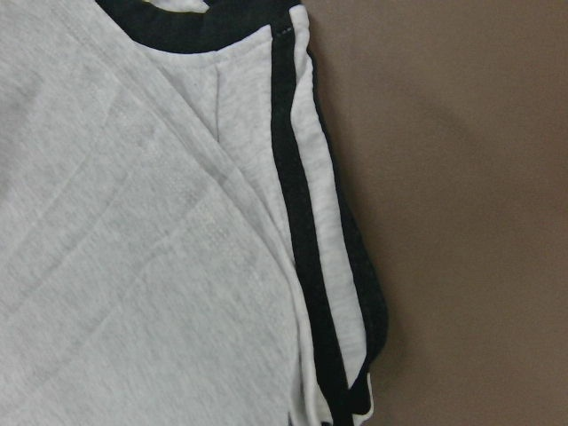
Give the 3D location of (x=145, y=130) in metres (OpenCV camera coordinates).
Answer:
(-0.073, -0.042, 0.215)

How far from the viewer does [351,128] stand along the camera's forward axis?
0.619 feet

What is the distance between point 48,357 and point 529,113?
10.75 inches

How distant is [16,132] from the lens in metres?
0.234

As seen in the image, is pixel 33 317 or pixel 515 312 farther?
pixel 33 317

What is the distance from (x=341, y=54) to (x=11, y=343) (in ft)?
0.796

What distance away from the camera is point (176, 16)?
0.209 m

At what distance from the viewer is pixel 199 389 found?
208mm

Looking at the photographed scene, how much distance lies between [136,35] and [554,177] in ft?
0.687

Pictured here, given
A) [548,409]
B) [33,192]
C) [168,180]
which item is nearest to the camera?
[548,409]

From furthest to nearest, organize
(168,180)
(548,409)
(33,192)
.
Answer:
(33,192), (168,180), (548,409)

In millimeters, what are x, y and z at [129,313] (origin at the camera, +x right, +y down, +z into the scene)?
(-83, 54, 218)

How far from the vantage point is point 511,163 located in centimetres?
17.3

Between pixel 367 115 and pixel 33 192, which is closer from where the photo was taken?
pixel 367 115

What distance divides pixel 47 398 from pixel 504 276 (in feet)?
0.814

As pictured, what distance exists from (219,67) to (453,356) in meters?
0.173

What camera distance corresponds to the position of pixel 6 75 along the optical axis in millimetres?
235

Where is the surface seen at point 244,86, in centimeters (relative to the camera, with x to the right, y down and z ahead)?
(-2.0, -6.1, 20.1)

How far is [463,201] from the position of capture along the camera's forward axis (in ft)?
0.583

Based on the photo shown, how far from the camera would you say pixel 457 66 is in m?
0.177

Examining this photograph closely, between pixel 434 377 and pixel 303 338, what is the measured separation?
60mm

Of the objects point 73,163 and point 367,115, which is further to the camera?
point 73,163

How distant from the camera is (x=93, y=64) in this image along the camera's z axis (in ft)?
0.726
